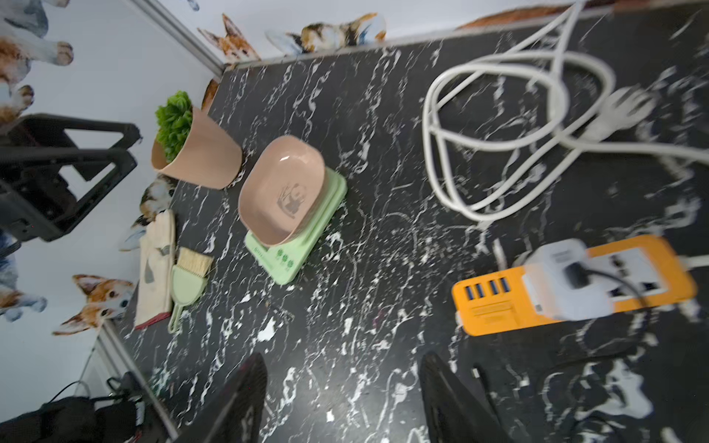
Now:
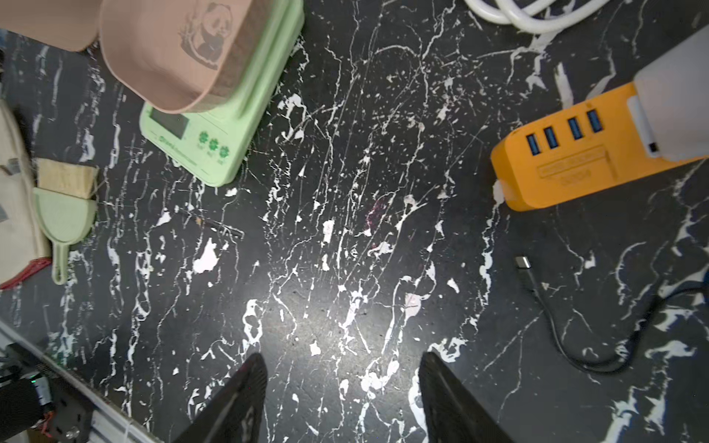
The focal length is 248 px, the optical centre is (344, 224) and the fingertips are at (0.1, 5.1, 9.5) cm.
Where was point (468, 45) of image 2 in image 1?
[441, 219]
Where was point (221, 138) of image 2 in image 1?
[290, 255]
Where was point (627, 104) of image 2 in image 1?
[522, 278]
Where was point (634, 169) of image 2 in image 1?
[529, 320]
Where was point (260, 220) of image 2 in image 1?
[305, 310]
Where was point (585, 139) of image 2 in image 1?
[499, 295]
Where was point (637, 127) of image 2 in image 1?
[528, 293]
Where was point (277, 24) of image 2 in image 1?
[330, 198]
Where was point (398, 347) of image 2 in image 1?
[389, 426]
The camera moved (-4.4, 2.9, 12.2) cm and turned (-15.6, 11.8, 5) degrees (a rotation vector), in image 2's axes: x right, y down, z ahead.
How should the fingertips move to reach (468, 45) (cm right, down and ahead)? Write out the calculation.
Same point in image 1: (441, 219)
Lens distortion: small, but non-square pixels can throw off triangulation
Depth by eye ~ 18.9 cm
Right of the camera ~ 9.5 cm
Down from the camera ~ -12.7 cm
From the fingertips = (right, down, depth) - fingertips = (9.5, -12.7, 18.9) - (0.1, 5.1, 9.5) = (9.4, -17.8, 9.4) cm
Between the fingers? no
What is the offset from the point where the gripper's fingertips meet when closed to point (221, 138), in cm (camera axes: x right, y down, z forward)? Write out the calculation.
Same point in image 1: (290, 255)
Lens distortion: small, but non-square pixels can throw off triangulation
Depth by eye ~ 23.5 cm
Right of the camera ~ -11.6 cm
Down from the camera ~ -7.6 cm
From the fingertips = (right, down, depth) - fingertips = (-11.6, -7.6, 23.5) - (0.1, 5.1, 9.5) = (-11.7, -12.7, 14.0) cm
Between the fingers? no
